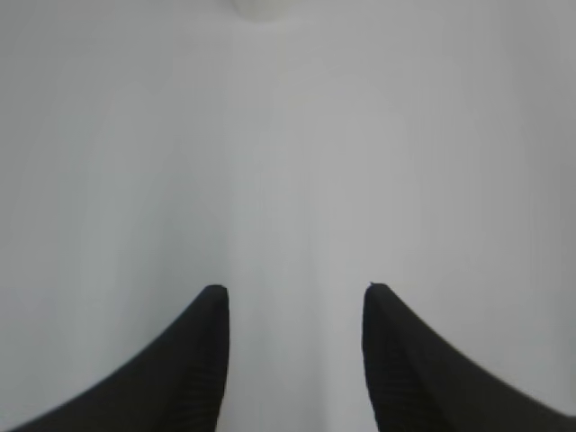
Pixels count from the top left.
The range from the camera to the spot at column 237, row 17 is 17.7 inches.
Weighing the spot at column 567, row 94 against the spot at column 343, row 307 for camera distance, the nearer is the spot at column 343, row 307.
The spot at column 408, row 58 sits 16.7 inches from the camera.
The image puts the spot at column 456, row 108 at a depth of 15.8 inches.
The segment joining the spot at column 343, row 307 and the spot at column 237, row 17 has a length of 12.0 inches.
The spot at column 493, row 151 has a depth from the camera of 15.0 inches.
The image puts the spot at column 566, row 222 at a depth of 14.0 inches.
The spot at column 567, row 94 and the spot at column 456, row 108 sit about 4.0 inches from each other.
